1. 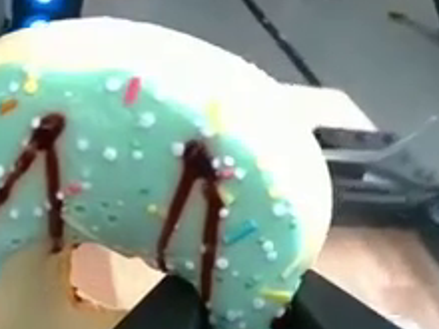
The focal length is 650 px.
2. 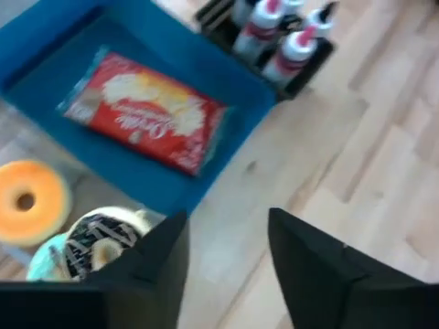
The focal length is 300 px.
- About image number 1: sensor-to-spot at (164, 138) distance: 87 millimeters
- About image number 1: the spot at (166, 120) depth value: 87 millimeters
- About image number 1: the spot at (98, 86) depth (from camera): 86 millimeters
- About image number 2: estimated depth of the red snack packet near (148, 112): 325 millimeters
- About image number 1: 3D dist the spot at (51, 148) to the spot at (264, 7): 3593 millimeters
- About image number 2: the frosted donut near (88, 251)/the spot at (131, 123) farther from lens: The spot at (131, 123)
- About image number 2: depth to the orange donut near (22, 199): 277 millimeters
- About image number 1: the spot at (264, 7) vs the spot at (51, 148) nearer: The spot at (51, 148)
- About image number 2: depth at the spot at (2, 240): 258 millimeters
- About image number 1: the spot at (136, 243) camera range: 94 millimeters
